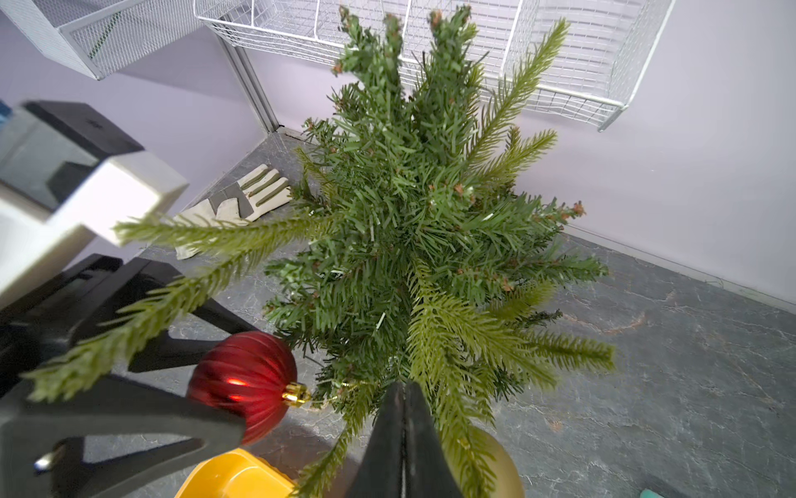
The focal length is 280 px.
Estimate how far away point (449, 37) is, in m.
0.123
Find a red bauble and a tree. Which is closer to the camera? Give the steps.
Red bauble: at (244, 376), depth ≈ 13.6 cm
Tree: at (429, 267), depth ≈ 19.5 cm
Compare the depths: 13.6 < 19.5
Answer: red bauble
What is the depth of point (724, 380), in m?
0.382
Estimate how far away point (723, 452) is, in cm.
34.3
